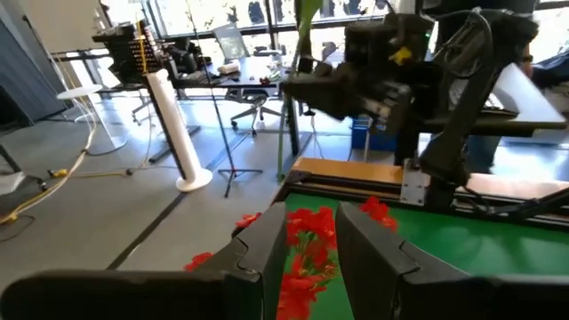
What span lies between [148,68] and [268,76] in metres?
0.812

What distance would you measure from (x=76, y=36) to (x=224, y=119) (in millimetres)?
2031

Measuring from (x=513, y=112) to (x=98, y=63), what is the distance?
436.6 centimetres

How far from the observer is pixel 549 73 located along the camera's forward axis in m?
2.309

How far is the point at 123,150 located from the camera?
3.060m

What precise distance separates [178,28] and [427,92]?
3787 mm

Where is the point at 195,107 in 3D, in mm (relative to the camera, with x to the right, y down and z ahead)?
(-1229, -747, 3836)

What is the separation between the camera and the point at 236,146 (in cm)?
281.7

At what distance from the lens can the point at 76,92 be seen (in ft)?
9.408

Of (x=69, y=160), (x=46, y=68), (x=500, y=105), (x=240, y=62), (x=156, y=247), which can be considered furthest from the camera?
(x=46, y=68)

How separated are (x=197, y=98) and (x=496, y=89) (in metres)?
3.622

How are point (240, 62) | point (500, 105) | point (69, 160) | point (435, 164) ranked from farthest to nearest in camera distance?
1. point (69, 160)
2. point (240, 62)
3. point (500, 105)
4. point (435, 164)

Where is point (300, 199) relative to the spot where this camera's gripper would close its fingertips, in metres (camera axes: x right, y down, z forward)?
(0.023, 0.074, 0.630)

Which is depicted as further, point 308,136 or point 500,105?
point 308,136

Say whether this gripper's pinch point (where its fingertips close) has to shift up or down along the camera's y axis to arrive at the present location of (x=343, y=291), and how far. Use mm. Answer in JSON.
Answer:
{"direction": "down", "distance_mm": 213}

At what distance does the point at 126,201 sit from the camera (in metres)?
2.293

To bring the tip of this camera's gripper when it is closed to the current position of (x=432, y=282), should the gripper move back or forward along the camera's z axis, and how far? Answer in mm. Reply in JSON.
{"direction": "back", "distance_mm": 64}

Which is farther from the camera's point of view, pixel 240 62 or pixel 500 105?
pixel 240 62

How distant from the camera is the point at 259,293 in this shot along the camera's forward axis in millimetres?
59

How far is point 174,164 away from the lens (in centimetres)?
268.9

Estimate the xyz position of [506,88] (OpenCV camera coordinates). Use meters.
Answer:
(0.741, -0.253, 0.963)

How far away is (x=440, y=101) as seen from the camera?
0.427 m

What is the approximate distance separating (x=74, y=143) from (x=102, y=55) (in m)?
1.151

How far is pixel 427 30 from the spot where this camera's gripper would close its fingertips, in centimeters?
35.6

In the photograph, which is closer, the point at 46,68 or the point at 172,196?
the point at 172,196

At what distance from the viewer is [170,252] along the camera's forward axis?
177.8cm

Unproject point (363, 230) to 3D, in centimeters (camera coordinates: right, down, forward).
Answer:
(2.1, 1.9, 7.9)
